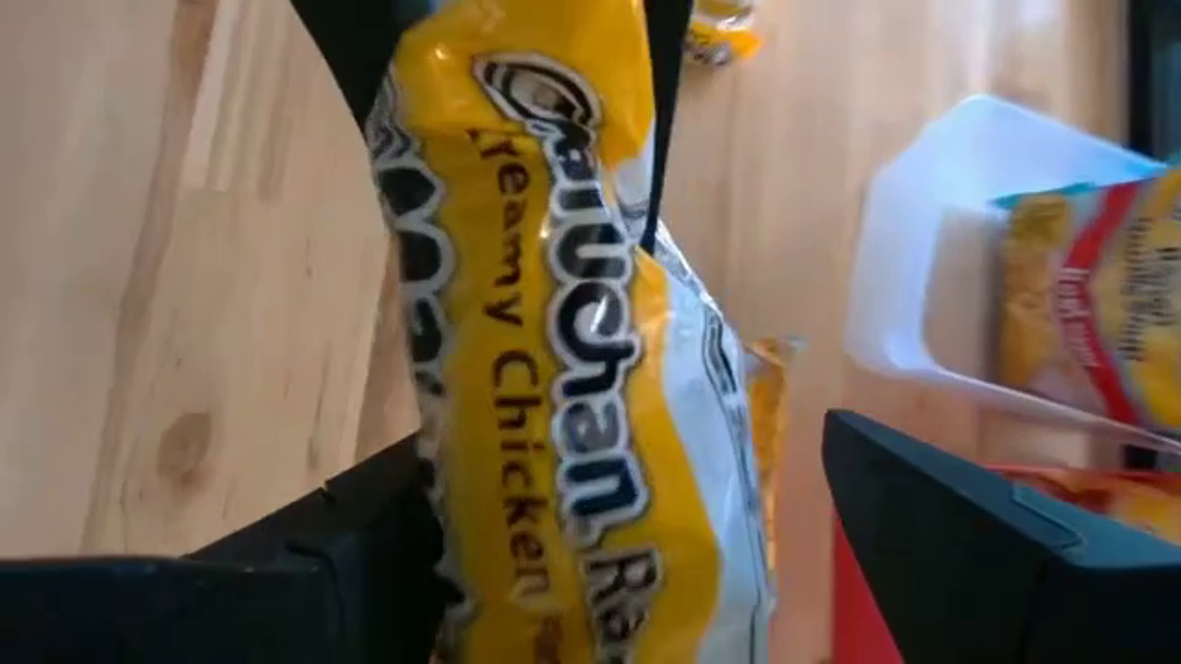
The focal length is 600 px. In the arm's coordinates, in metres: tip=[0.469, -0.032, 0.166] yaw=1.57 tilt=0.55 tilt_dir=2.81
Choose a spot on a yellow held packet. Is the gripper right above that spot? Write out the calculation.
Yellow held packet: at (552, 351)
Going straight down, the gripper lands at: (660, 433)
Gap right in the picture ≈ -0.024 m
Gap up in the picture ≈ 0.010 m
Picture right, in the arm's axes = (cos(yaw), sin(yaw)) = (cos(1.57), sin(1.57)) = (0.001, 1.000)
Picture up, in the arm's axes = (-sin(yaw), cos(yaw)) = (-1.000, 0.001)
Move = gap right × picture right + gap up × picture up = -0.024 × (0.001, 1.000) + 0.010 × (-1.000, 0.001) = (-0.010, -0.024) m
Goal = tip + move = (0.469, -0.032) + (-0.010, -0.024) = (0.459, -0.056) m
Distance to move = √((-0.010)² + (-0.024)²) = 0.026 m
Lined up (within 0.02 m)? 0.026 ≥ 0.02, so no
